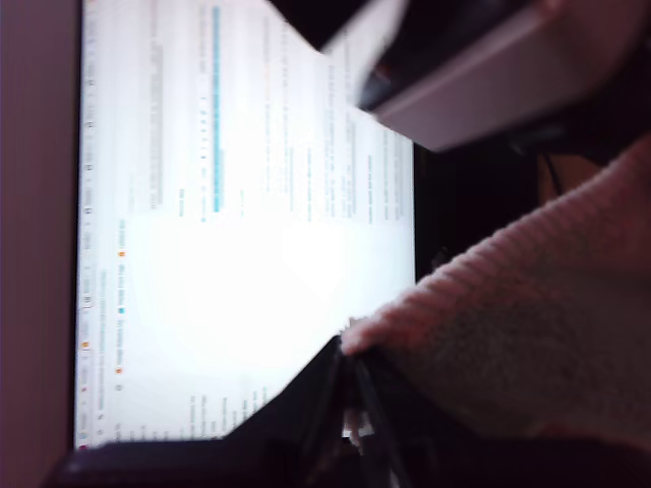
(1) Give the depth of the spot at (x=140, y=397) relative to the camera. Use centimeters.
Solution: ~36.2 cm
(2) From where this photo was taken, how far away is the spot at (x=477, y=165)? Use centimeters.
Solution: ~54.6 cm
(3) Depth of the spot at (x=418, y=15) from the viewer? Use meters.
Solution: ~0.130 m
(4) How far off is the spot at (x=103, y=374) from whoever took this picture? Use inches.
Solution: ~14.0 in
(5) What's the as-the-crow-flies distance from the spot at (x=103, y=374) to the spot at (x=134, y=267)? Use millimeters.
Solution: ~85 mm
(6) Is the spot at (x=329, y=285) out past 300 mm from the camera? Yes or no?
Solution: Yes
